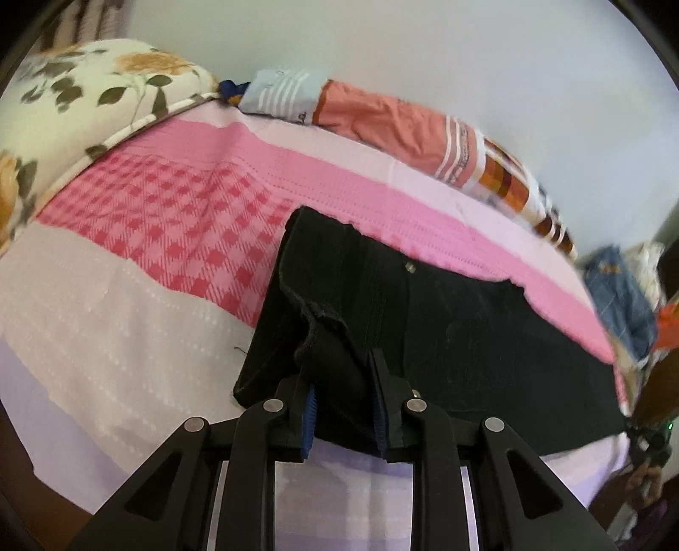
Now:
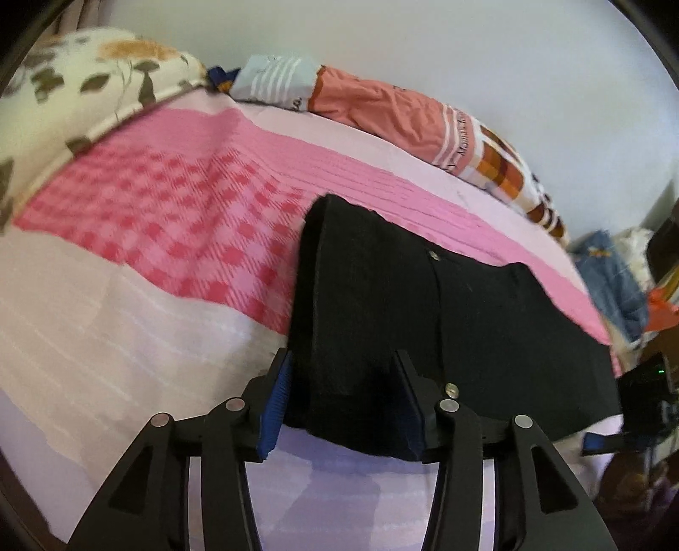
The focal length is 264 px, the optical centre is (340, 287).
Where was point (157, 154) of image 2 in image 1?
[165, 164]
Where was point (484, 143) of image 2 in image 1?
[486, 156]
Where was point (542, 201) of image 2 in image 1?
[549, 215]
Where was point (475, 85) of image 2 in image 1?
[480, 98]
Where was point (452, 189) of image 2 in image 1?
[451, 201]
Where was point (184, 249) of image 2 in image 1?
[180, 249]
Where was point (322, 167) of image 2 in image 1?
[316, 180]
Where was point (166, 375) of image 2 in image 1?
[151, 350]
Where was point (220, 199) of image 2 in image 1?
[212, 208]
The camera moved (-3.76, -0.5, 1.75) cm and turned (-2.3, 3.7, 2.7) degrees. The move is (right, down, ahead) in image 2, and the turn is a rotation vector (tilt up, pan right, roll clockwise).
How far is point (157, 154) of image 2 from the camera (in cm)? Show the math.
Match in image 1: (165, 164)
Lens distortion: too large to triangulate
Depth by eye ≈ 21.0 cm
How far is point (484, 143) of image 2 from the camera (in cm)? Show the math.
Match in image 1: (486, 156)
Lens distortion: too large to triangulate
Depth by eye ≈ 45.9 cm
